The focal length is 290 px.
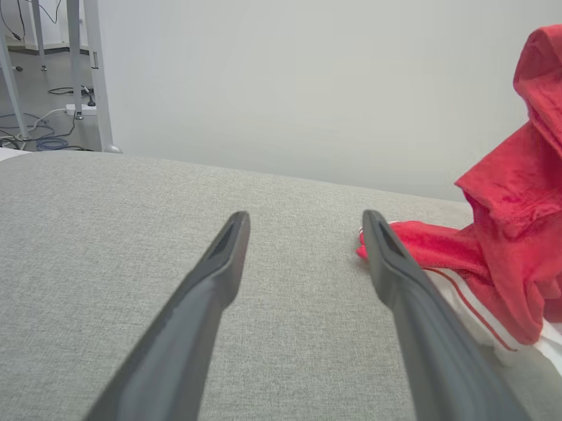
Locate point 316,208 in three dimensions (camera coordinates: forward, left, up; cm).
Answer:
(38.7, -4.7, 0.3)

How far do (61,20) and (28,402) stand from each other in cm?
288.5

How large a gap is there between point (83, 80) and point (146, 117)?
1.072 m

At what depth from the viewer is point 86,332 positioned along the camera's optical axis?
8.11 inches

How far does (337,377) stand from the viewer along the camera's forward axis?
0.209m

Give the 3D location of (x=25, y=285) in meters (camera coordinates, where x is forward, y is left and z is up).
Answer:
(0.228, 0.201, -0.059)

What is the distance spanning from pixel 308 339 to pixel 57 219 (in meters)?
0.272

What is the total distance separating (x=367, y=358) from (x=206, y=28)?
61.3 centimetres

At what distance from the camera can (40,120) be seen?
128.6 centimetres

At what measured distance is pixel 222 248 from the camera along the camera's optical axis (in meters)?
0.089

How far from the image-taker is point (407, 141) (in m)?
0.652

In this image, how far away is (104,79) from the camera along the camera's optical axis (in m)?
0.617

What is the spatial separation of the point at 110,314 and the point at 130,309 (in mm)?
14

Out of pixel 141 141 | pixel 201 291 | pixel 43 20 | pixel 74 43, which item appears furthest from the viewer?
pixel 43 20

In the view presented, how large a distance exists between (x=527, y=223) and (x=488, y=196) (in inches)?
1.31

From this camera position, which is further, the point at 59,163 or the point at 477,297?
the point at 59,163

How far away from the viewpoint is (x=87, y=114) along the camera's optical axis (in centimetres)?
142.3

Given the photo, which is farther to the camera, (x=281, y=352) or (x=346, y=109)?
(x=346, y=109)

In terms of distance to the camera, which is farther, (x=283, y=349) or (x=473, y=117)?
(x=473, y=117)

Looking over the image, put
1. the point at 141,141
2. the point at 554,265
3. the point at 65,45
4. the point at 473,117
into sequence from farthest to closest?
the point at 65,45
the point at 141,141
the point at 473,117
the point at 554,265

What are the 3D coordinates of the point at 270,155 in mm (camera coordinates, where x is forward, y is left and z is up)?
(693, 26, 134)

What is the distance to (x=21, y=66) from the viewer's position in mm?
1955

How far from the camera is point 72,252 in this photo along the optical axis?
0.260 meters
